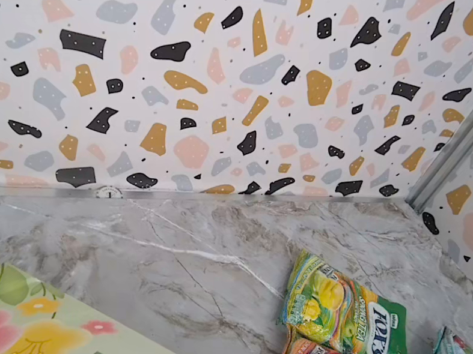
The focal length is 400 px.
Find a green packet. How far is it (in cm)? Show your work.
Pixel: (335, 312)
Edges: (289, 284), (406, 346)
Apparent span = sqrt((406 - 289)^2 + (346 - 284)^2) = 132 px
Physical span ≈ 16.7 cm
Distance from the camera = focal length * physical span / apparent span = 400 * 16.7 / 132 = 50.6 cm
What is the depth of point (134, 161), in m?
0.60
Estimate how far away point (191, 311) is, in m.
0.48
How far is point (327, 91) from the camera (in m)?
0.60
